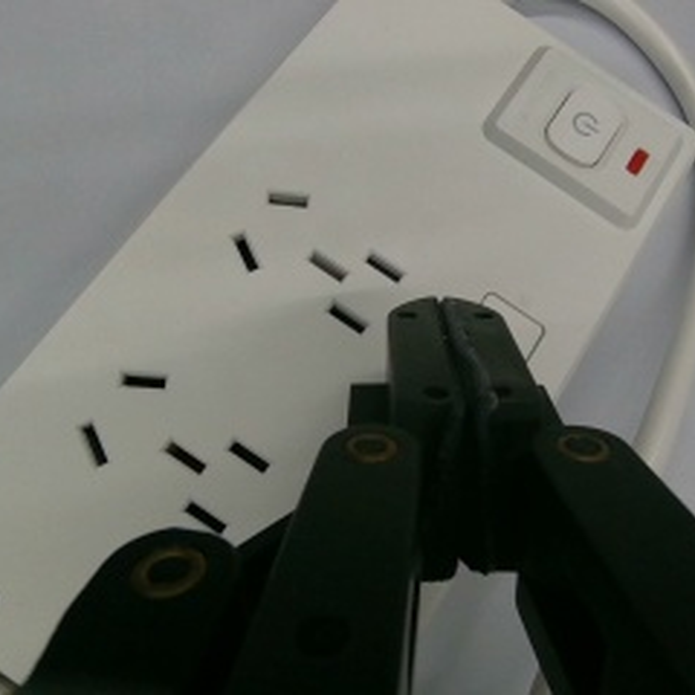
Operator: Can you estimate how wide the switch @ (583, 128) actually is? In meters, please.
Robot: 0.012
